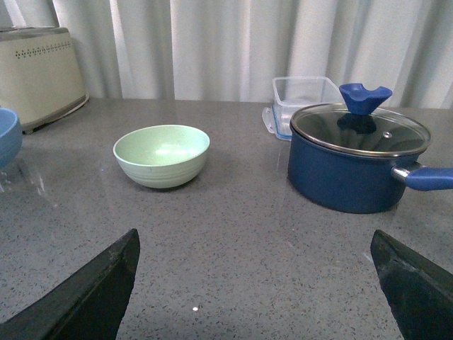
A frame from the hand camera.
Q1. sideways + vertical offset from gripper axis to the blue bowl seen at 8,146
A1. 28.9 cm left, 8.0 cm down

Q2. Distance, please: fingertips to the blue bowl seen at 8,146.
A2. roughly 39.1 cm

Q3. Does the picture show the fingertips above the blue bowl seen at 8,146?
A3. no

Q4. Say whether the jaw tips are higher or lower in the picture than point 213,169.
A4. lower

